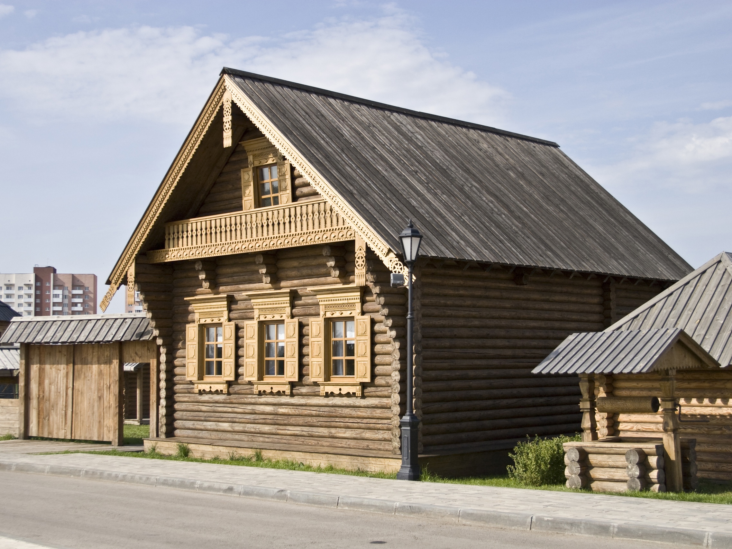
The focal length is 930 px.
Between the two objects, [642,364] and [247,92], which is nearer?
[642,364]

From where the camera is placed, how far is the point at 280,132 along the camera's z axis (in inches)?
707

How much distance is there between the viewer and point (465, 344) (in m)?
18.1

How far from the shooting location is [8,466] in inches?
740

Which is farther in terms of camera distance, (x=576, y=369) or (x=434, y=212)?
(x=434, y=212)

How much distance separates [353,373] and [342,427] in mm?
1096

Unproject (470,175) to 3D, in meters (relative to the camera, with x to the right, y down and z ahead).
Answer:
(2.47, -2.34, 22.06)

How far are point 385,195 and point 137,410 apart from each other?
19.5m

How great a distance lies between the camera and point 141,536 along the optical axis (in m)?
10.6

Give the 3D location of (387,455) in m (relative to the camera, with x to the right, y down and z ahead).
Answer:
(0.38, 3.27, 16.83)

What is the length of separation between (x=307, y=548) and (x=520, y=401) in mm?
10176

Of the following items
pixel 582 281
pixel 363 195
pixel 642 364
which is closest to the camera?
pixel 642 364

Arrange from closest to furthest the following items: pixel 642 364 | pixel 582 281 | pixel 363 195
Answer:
pixel 642 364 < pixel 363 195 < pixel 582 281

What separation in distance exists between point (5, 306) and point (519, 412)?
1492 inches

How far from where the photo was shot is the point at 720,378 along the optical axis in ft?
51.1

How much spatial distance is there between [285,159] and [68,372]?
9287mm

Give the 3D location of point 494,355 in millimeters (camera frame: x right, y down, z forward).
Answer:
(2584, 1623, 18752)

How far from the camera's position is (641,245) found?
79.6ft

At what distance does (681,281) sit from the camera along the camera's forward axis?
17535mm

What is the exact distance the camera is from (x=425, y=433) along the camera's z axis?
1706cm

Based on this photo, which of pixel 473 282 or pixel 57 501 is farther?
pixel 473 282

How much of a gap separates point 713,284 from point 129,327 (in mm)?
13534

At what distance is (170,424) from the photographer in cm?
2204
